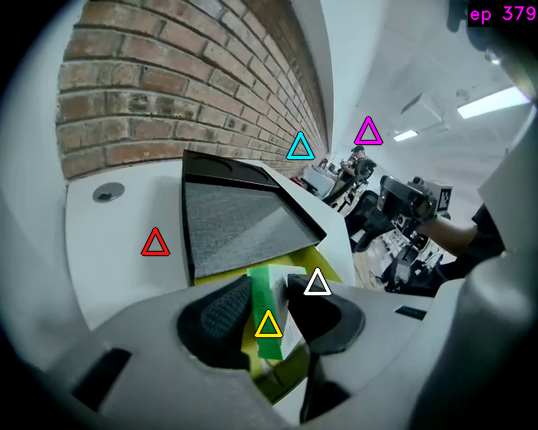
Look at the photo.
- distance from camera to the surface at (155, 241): 5.6 in
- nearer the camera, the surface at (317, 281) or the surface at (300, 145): The surface at (317, 281)
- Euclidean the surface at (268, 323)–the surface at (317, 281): 1.9 in
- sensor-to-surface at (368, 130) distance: 110.1 in
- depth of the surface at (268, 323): 3.0 in
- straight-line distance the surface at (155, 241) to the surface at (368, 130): 190.0 in
